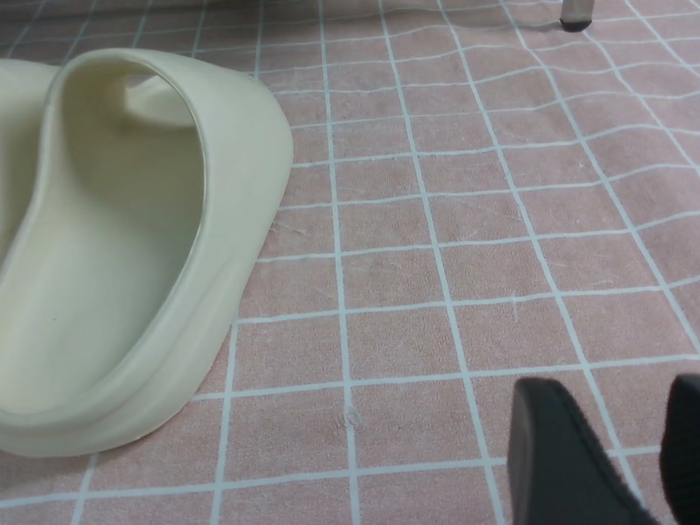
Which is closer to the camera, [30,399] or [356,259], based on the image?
[30,399]

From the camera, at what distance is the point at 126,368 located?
227mm

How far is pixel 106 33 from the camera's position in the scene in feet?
1.853

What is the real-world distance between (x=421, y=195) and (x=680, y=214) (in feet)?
0.428

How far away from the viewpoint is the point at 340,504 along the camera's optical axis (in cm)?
23.3

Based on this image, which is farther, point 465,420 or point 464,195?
point 464,195

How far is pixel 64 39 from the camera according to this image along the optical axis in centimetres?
56.9

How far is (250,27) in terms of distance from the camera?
1.763 feet

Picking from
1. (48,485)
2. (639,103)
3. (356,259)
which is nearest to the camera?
(48,485)

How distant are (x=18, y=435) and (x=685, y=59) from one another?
1.507ft

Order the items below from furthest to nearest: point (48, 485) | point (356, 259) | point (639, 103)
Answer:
point (639, 103), point (356, 259), point (48, 485)

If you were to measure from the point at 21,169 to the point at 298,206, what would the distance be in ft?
0.446

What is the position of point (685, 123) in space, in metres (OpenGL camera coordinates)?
(0.200, 0.083, -0.399)

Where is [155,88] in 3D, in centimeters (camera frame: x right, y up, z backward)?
(-10.7, 9.6, -36.7)

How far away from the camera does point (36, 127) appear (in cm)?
31.1

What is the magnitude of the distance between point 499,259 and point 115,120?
0.204 metres

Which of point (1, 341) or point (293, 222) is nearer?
point (1, 341)

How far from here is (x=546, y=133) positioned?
39.6 centimetres

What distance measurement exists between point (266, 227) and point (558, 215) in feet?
0.489

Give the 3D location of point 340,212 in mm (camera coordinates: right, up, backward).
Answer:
(-5, 27, -357)

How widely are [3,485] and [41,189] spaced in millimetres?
124

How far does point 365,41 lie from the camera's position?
49.9 cm

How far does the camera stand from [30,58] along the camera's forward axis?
54.9cm
